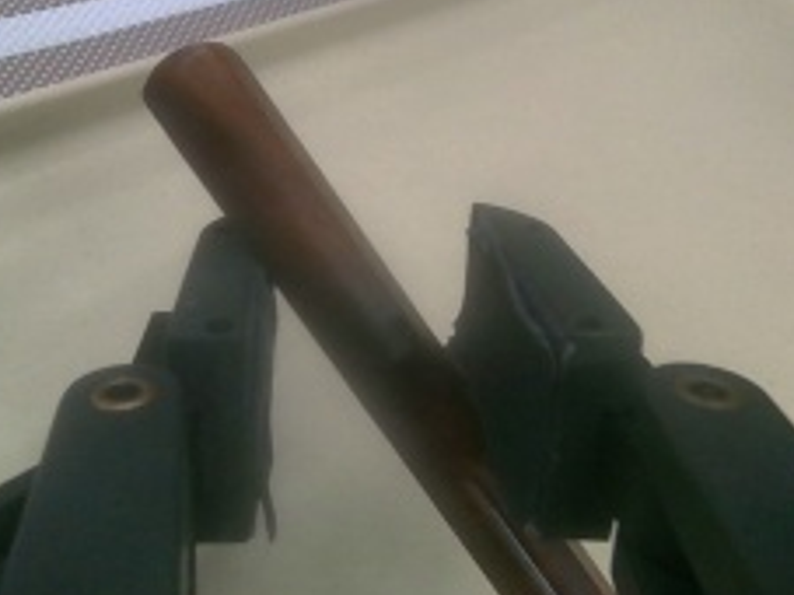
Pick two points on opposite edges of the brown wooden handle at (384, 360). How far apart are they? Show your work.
Real size: about 1.1 cm
Edge pixels: (351, 383), (429, 329)
Size in the image = sqrt((429 - 351)^2 + (383 - 329)^2) = 95 px
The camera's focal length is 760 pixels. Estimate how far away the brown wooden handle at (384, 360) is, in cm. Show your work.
Distance = focal length * real size / size in the image = 760 * 1.1 / 95 = 8.8 cm
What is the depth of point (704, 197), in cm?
21.9
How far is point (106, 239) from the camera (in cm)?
14.6
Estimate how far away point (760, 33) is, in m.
0.29
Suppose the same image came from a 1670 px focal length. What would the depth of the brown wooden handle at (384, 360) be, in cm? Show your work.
Distance = focal length * real size / size in the image = 1670 * 1.1 / 95 = 19.3 cm
